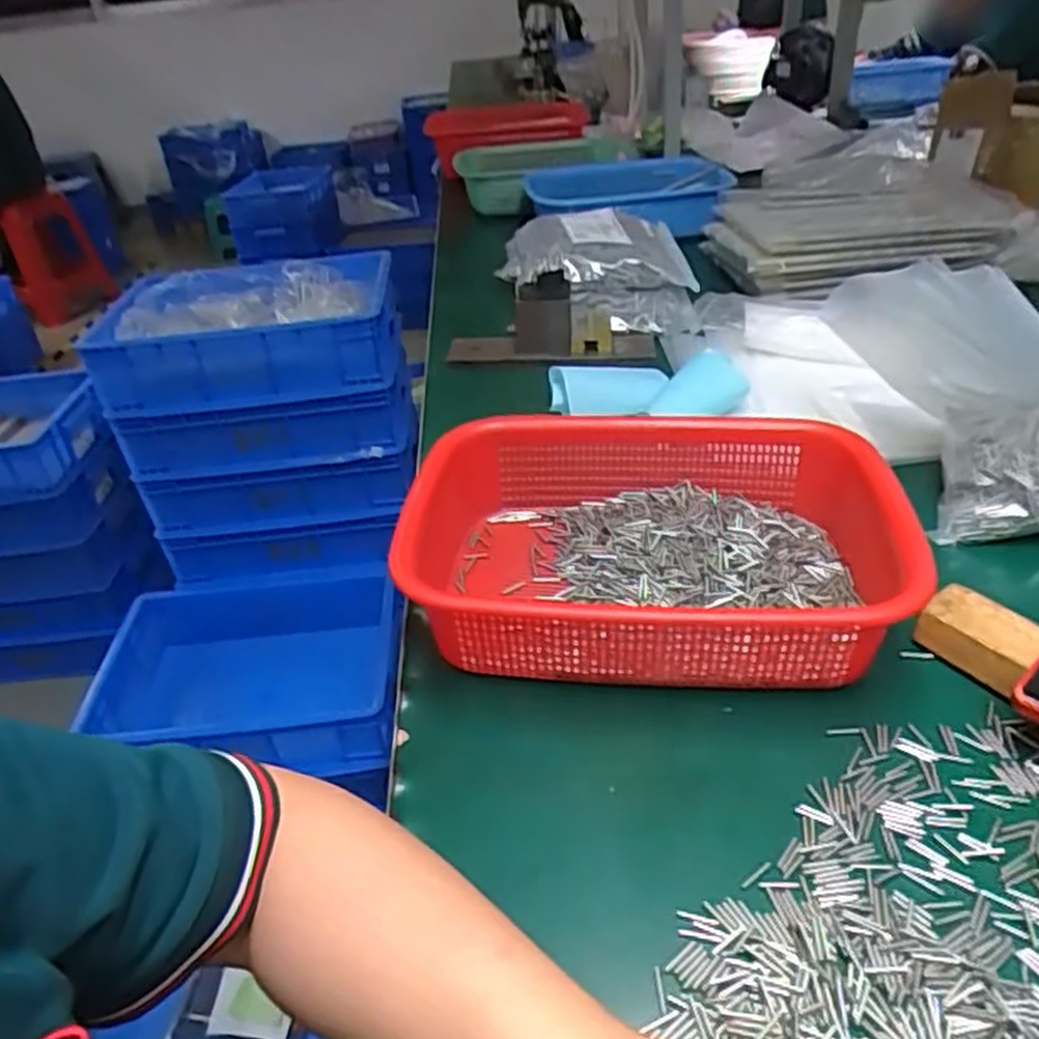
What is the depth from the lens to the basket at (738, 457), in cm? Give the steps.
Edge pixels: (390, 549), (934, 556)
Real span across the view ≈ 34.1 cm
Span in pixels = √((934 − 390)² + (556 − 549)²) = 544 px
Focal length ≈ 800 px
Depth = focal length × real span ÷ span in pixels = 800 × 34.1 ÷ 544 = 50.1 cm
